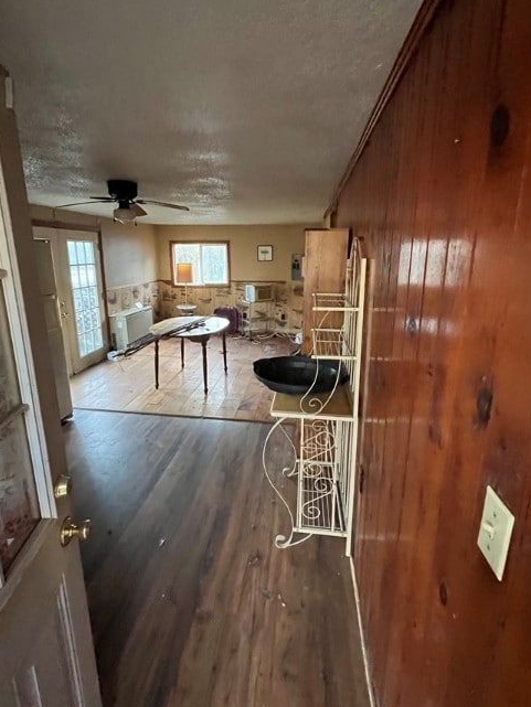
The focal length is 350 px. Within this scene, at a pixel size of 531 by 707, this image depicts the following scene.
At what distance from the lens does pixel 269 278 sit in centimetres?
700

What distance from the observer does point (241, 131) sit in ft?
4.89

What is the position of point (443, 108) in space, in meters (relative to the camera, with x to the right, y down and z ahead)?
(0.37, -0.51, 0.69)

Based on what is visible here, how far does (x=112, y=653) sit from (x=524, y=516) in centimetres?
175

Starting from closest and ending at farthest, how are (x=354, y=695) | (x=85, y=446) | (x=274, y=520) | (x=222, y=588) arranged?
(x=354, y=695)
(x=222, y=588)
(x=274, y=520)
(x=85, y=446)

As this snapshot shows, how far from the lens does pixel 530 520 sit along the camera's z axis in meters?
0.46

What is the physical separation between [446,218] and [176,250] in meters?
7.11

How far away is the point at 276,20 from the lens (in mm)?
744

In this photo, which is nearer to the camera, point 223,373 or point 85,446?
point 85,446

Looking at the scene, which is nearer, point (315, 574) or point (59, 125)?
point (59, 125)

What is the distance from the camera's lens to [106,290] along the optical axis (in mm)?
5386

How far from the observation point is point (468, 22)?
58 centimetres

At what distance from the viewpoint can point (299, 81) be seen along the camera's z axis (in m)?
1.03

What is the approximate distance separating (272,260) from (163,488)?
17.3ft

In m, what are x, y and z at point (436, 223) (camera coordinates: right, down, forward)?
(0.37, -0.28, 0.74)

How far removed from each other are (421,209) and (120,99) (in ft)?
3.59

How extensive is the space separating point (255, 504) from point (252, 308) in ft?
16.4

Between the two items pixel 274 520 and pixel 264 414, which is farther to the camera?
pixel 264 414

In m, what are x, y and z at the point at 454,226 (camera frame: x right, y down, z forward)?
(0.36, -0.24, 0.66)

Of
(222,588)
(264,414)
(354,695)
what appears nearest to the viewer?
(354,695)

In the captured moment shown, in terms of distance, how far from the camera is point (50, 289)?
124 inches

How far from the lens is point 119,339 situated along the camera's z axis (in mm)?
5605

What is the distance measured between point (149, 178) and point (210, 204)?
57.8 inches
